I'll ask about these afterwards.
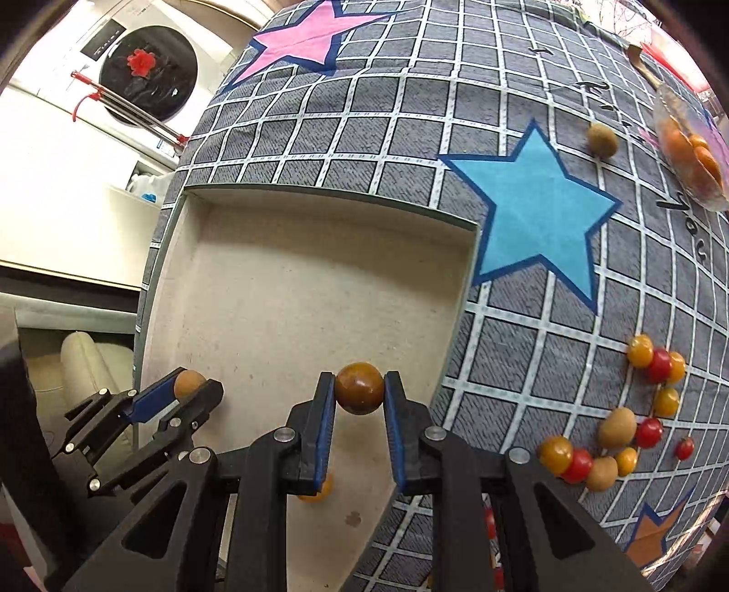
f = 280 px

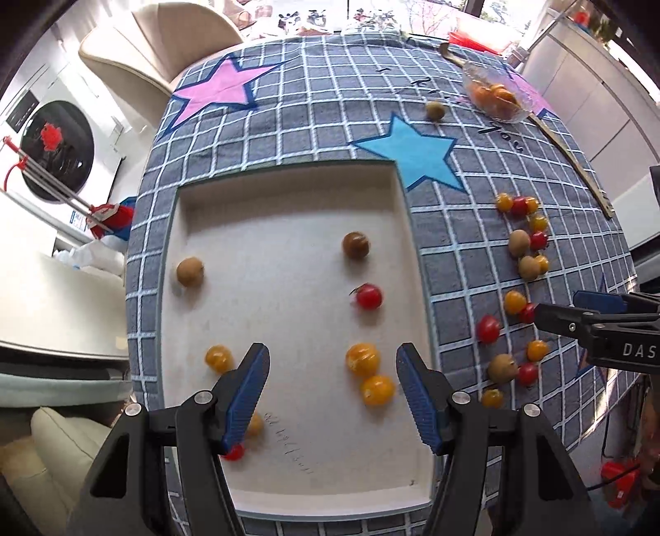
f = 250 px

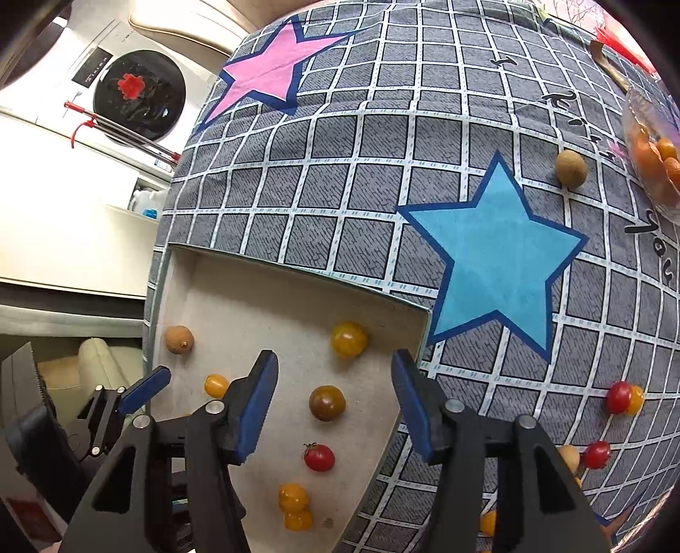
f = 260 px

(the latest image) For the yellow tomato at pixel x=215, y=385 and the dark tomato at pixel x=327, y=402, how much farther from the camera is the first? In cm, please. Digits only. 3
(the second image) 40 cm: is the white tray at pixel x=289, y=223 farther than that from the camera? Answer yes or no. no
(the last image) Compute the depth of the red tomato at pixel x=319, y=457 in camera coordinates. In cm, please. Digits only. 14
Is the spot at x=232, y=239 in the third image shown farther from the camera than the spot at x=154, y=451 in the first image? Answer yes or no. yes
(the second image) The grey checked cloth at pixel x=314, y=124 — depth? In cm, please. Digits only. 25
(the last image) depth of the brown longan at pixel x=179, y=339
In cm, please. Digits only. 19
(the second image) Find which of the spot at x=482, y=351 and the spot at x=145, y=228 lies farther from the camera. spot at x=145, y=228
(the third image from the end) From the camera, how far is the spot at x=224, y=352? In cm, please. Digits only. 18
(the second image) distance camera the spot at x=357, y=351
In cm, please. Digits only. 17
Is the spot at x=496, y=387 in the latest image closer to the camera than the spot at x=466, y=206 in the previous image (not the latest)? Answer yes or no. yes
